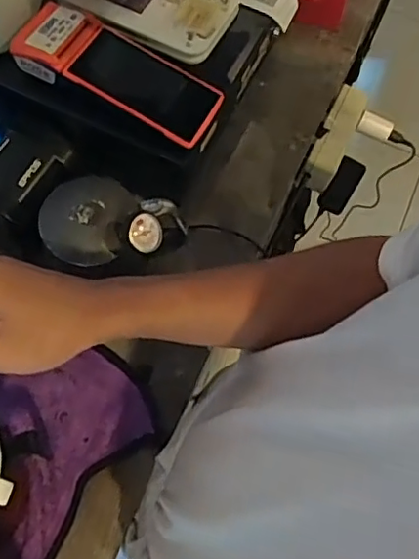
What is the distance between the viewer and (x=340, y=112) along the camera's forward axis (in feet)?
2.52

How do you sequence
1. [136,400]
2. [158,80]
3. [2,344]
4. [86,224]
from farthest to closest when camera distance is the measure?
[158,80] > [136,400] > [86,224] > [2,344]

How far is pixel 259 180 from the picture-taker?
708 mm

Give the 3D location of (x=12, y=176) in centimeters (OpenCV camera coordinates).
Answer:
(-20.4, -10.7, 58.2)

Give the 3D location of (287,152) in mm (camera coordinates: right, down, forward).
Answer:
(97, -160, 728)

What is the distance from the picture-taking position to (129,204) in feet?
1.70

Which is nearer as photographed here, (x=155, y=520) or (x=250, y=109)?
(x=155, y=520)

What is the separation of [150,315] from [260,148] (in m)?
0.40

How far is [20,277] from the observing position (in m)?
0.37

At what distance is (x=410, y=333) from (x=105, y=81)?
1.722 ft

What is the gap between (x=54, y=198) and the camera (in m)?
0.52

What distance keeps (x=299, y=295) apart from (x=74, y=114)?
1.069ft

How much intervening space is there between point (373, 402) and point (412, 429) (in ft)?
0.09

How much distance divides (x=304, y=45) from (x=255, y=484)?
0.64 meters

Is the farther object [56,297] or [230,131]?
[230,131]

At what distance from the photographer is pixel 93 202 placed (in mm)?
509

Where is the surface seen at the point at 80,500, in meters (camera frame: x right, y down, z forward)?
(-0.117, 0.193, 0.550)

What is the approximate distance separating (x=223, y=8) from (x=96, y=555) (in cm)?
57.3

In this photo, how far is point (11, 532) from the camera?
0.52 m

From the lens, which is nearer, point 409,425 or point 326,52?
point 409,425

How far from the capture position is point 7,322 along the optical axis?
35.7 cm

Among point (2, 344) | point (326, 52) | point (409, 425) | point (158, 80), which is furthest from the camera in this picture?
point (326, 52)

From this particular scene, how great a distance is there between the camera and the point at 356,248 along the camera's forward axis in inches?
17.44
